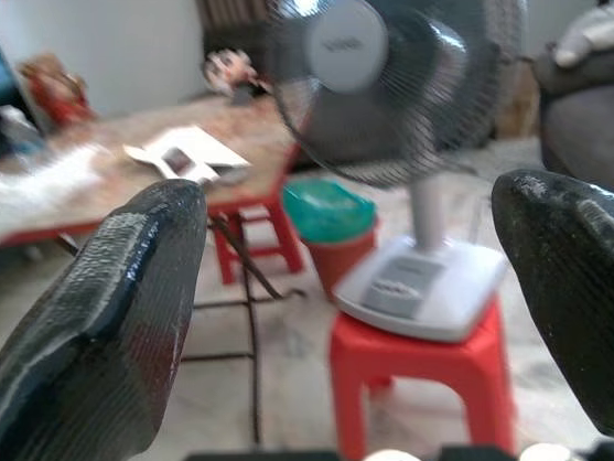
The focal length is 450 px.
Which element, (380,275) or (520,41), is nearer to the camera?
(520,41)

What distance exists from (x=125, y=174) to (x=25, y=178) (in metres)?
0.150

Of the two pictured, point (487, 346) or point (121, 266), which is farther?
point (487, 346)

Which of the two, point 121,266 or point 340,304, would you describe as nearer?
point 121,266

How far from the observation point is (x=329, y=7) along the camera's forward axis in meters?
0.475

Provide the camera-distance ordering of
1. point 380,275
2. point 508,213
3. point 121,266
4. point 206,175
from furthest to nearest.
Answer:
point 380,275
point 206,175
point 508,213
point 121,266

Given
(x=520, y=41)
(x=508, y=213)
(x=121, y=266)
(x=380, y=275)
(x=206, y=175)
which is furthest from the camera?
(x=380, y=275)

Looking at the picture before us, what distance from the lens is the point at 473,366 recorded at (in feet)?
2.087

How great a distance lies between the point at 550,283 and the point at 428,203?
2.200ft

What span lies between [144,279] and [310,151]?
22.83 inches

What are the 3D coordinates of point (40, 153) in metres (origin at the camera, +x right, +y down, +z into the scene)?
(-0.581, -0.167, 0.984)

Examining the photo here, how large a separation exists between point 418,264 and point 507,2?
1.410 ft

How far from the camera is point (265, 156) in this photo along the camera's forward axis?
689mm

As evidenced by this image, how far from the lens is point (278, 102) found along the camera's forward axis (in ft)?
2.057

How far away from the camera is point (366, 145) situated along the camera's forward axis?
561mm

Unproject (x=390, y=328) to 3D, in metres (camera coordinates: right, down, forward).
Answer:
(0.128, 0.150, 0.688)

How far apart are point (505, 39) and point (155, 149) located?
22.61 inches

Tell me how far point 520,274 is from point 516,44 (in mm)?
443

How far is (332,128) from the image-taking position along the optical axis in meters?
0.584

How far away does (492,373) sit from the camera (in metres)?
0.642

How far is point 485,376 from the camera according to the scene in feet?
2.094

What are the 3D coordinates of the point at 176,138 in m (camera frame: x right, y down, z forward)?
(-0.229, -0.162, 0.791)

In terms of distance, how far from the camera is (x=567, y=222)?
0.071 metres
